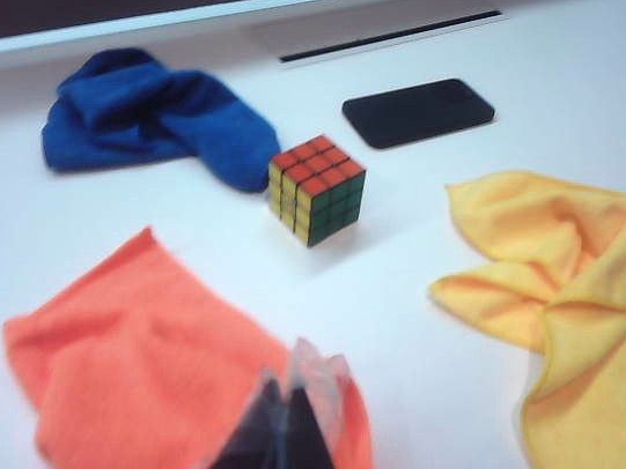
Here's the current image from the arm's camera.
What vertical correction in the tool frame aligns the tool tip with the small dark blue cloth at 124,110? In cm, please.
down by 9 cm
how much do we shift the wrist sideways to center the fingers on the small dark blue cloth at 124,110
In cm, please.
left by 19 cm
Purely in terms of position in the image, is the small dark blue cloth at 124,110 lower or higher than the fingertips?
higher
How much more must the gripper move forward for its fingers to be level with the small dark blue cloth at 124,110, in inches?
15 in
